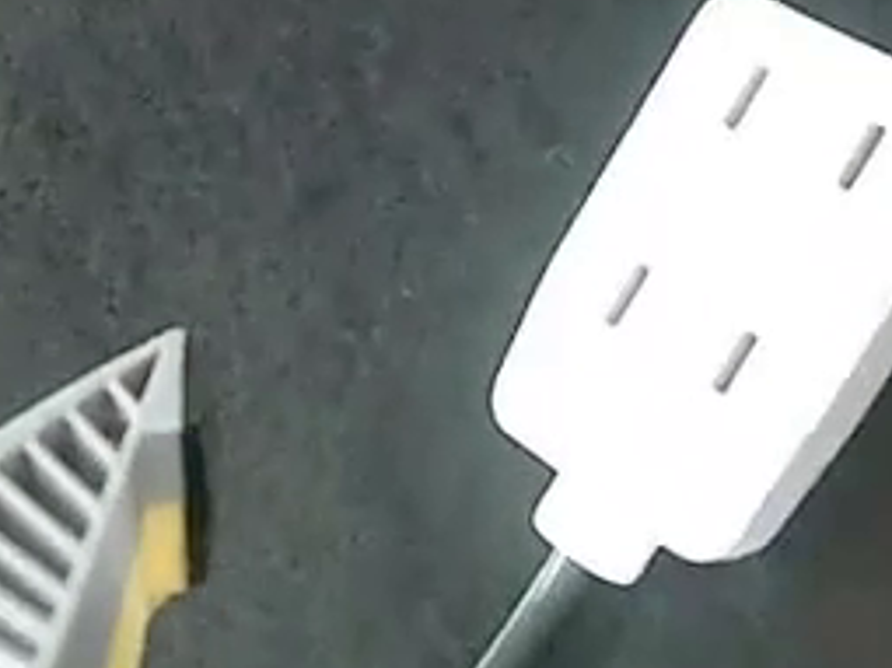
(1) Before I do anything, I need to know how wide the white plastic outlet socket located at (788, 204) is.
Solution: It measures about 1.2 in.
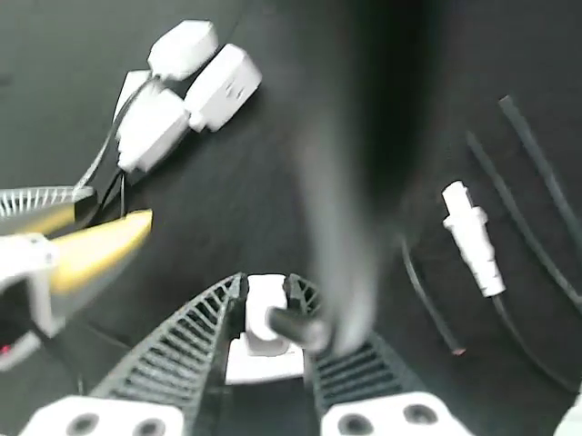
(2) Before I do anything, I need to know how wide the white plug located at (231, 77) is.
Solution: It measures about 1.3 in.
